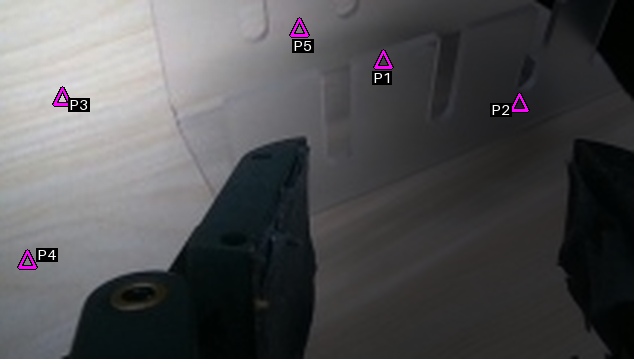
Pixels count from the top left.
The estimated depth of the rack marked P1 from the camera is 17 centimeters.
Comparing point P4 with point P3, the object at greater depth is point P3.
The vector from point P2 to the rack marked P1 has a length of 8 centimeters.
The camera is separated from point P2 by 23 centimeters.
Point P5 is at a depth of 24 centimeters.
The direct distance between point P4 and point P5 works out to 12 centimeters.
